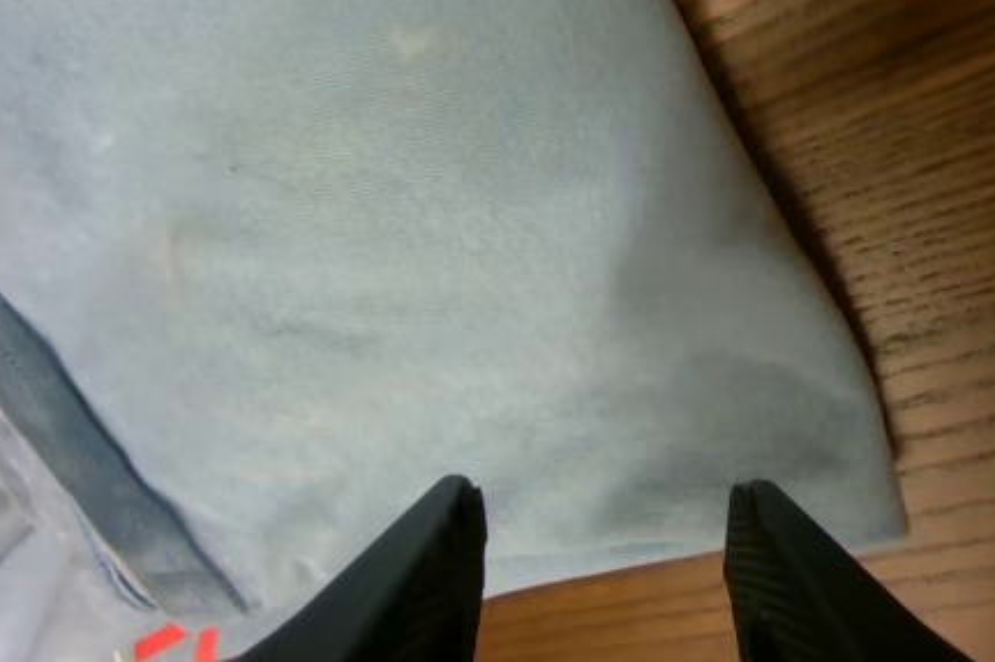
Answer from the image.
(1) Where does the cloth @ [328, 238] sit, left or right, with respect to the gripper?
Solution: left
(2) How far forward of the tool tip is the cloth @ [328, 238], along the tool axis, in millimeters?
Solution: about 86mm
